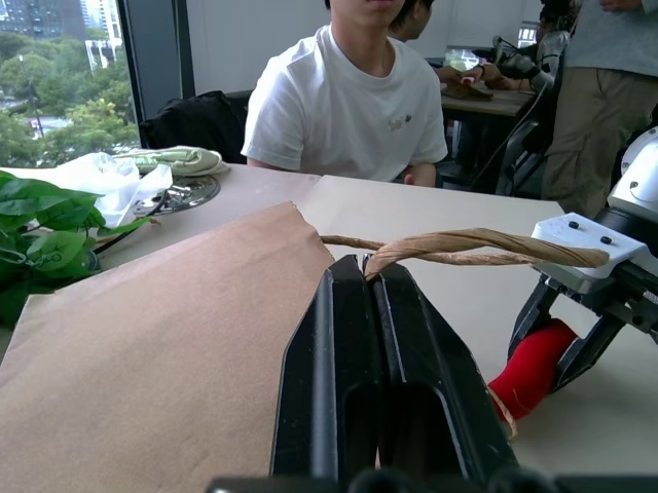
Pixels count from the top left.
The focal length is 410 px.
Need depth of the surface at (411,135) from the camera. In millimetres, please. roughly 905 millimetres
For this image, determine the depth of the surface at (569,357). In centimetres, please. roughly 24.6 centimetres
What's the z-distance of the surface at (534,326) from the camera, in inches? roughly 10.6 inches
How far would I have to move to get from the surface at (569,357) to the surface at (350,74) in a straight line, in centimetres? roughly 74.7 centimetres
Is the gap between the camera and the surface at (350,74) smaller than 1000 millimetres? yes
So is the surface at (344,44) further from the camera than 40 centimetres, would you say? yes
